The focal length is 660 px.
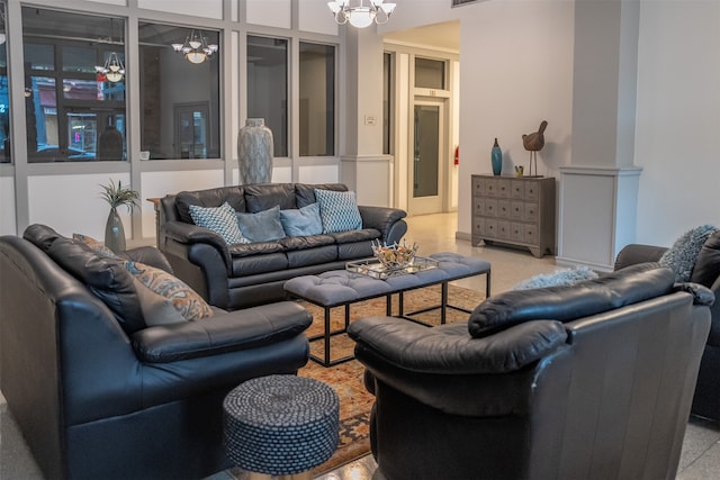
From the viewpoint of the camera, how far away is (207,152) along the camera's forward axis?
817 centimetres

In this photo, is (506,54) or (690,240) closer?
(690,240)

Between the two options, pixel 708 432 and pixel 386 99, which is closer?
pixel 708 432

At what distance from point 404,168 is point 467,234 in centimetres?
246

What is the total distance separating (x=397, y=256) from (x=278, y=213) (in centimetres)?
160

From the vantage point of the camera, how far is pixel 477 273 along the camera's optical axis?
4.61 m

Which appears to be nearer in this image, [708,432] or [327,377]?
[708,432]

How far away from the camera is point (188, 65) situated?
790 cm

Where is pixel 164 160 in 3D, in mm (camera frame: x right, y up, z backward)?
(-2294, 939, -7754)

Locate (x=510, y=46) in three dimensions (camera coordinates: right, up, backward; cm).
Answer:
(178, 229, -782)

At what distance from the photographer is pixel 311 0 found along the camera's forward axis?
880 cm

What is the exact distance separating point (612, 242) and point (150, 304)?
17.0 feet

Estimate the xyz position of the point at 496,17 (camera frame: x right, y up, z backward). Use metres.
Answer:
(1.64, 2.67, -7.91)

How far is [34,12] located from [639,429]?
22.4ft

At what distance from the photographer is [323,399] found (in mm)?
2195

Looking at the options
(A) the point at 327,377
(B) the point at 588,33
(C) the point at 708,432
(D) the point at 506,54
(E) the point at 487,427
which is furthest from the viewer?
(D) the point at 506,54

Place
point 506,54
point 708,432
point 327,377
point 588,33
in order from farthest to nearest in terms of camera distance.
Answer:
point 506,54
point 588,33
point 327,377
point 708,432

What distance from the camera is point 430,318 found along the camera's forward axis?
4.80 m

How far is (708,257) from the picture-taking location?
2990 millimetres

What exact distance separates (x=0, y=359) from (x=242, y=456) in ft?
5.77

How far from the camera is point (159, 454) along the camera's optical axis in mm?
2393

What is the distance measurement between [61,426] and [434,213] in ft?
30.7

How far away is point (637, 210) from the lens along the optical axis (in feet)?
22.0
